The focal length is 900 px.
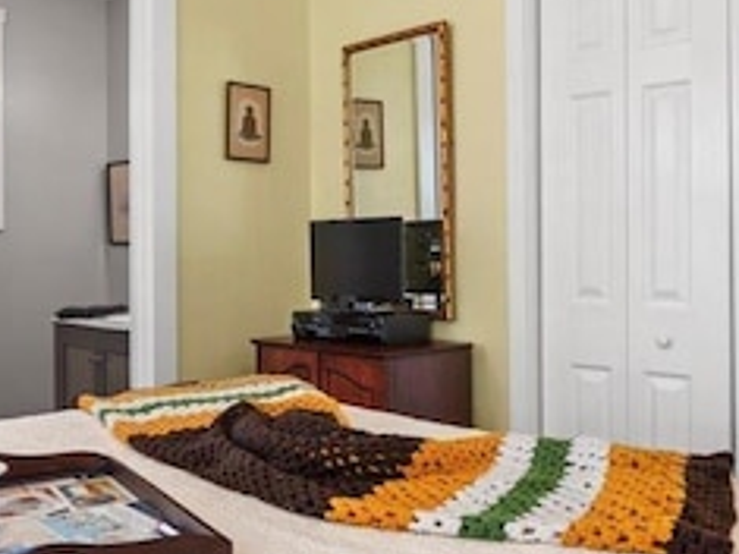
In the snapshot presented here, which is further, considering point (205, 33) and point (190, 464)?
point (205, 33)

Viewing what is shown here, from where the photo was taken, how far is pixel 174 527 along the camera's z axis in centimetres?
115

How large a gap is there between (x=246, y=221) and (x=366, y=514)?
7.78 feet

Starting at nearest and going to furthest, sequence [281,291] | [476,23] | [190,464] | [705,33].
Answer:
[190,464] → [705,33] → [476,23] → [281,291]

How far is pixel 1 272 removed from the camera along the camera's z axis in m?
4.73

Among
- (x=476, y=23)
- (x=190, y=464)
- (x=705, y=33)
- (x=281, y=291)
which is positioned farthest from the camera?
(x=281, y=291)

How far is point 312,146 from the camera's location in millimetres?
3745

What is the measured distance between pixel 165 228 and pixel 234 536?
85.3 inches

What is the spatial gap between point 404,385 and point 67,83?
119 inches

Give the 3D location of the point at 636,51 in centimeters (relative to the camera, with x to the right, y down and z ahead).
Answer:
(83, -69, 271)

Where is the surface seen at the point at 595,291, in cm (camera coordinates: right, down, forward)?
(73, 5, 285)

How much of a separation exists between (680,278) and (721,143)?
1.35 feet

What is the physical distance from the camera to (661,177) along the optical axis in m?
2.66

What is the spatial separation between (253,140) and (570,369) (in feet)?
5.03

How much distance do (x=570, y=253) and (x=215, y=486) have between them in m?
1.72

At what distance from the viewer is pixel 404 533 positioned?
1.25 m

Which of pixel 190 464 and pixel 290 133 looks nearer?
pixel 190 464

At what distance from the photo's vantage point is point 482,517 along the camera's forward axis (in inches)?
49.1

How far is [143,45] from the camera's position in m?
3.27

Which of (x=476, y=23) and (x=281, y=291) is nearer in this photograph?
(x=476, y=23)

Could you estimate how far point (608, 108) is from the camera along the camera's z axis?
2785 mm

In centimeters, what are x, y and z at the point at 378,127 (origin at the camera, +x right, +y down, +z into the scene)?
(5, -57, 345)

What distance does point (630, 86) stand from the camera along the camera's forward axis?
8.93 ft
